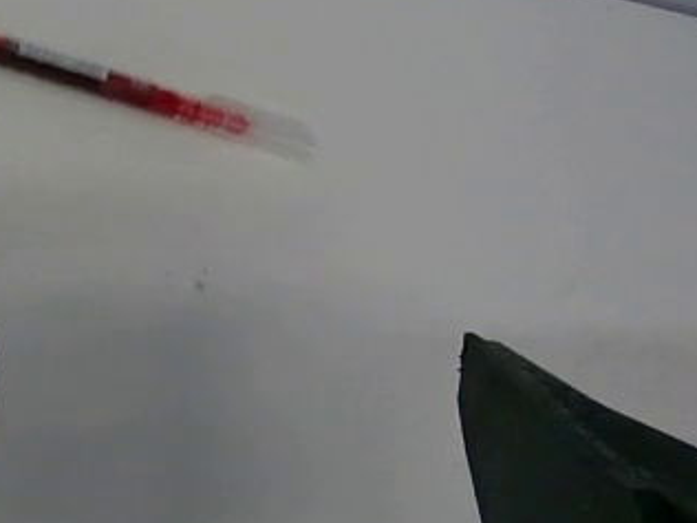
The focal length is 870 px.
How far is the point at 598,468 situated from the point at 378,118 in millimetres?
270

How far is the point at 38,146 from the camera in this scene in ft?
0.888

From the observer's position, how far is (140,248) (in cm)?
28.7

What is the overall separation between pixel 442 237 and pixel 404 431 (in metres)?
0.080

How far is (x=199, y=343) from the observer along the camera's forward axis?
0.968ft

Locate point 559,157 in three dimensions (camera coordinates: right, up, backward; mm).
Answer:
(95, 47, -407)

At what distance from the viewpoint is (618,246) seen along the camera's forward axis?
422mm

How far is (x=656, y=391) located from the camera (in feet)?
1.395

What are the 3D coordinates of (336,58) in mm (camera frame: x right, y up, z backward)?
(-5, 80, -342)

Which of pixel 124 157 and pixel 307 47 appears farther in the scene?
pixel 307 47

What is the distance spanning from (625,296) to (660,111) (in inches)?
3.96

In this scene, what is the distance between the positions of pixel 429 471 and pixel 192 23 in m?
0.192

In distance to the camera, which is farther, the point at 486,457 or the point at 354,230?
the point at 354,230

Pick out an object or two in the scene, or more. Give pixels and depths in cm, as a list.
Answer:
- thin red pen (111, 84): 28.5 cm

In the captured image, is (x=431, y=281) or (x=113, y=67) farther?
(x=431, y=281)

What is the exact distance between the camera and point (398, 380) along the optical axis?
0.341 meters

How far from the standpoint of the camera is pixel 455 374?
35.8cm

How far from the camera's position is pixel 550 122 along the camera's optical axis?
40.6 centimetres
